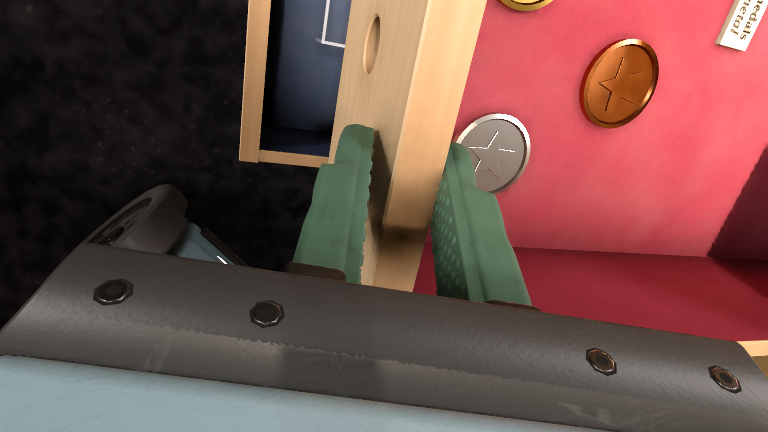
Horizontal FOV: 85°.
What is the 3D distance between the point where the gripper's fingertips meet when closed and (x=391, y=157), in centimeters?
2.2

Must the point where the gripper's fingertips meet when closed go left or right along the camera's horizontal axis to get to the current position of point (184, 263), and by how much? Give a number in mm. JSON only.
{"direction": "left", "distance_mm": 36}

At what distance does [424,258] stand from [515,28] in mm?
131

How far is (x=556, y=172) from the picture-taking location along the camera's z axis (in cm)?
26.4

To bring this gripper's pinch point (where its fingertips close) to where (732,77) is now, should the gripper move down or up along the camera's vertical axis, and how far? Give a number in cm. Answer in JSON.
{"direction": "up", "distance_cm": 6.7}

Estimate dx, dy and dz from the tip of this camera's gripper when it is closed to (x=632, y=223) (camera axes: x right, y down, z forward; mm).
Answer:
(170, 26, 148)

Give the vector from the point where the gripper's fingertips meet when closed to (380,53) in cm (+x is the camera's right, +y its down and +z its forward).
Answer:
(-0.7, -3.7, -0.2)

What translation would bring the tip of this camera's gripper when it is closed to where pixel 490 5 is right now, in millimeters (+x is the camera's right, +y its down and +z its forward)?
(47, -84, 59)

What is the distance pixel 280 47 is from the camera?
0.43 m

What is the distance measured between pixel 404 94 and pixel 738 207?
332 mm

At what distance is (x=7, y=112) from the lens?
0.85 metres

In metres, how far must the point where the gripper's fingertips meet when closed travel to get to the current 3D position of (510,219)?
0.14

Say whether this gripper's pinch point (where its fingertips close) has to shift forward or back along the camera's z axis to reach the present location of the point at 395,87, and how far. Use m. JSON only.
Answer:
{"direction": "back", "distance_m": 0.021}

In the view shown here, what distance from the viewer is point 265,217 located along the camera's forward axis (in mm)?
1089

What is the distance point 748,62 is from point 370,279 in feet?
0.95

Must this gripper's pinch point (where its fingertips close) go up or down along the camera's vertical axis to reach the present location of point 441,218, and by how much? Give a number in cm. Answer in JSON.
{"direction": "down", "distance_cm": 2.1}

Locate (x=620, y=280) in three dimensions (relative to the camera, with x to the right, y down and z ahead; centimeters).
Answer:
(14.8, 4.0, 26.4)

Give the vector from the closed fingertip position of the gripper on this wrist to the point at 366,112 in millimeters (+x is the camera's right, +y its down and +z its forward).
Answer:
(-13, -19, 10)

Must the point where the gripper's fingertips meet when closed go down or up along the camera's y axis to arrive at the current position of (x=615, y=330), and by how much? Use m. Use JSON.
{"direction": "down", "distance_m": 0.040}

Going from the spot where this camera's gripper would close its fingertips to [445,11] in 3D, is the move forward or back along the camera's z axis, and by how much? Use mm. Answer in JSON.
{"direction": "back", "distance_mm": 40}
